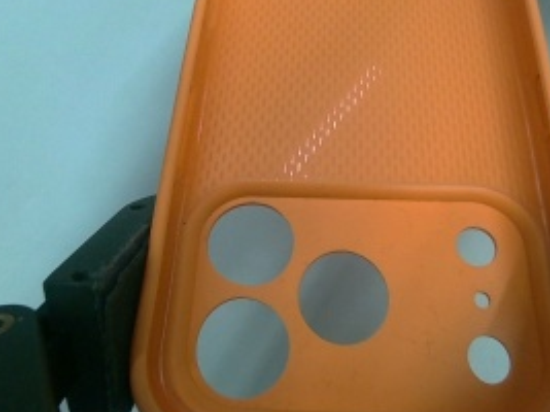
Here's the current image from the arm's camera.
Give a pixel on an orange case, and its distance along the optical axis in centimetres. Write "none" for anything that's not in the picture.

(361, 149), 8.5 centimetres

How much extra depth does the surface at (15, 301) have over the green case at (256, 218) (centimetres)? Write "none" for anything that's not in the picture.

none

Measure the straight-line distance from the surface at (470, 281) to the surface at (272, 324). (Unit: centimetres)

9.4 centimetres

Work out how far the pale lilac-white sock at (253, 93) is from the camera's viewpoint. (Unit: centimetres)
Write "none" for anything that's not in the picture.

none

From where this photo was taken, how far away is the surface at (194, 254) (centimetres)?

8.4 centimetres

